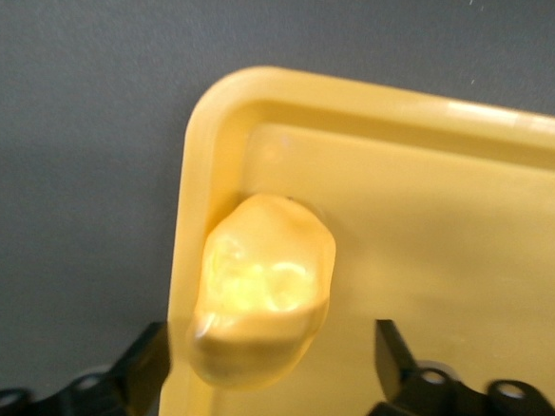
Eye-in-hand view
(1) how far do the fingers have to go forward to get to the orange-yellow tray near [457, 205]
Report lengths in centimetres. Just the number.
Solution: 4.5
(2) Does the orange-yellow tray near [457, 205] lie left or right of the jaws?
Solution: right
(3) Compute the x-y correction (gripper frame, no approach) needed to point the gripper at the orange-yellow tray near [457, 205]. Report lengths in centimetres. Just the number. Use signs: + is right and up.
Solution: 10.0, 5.9
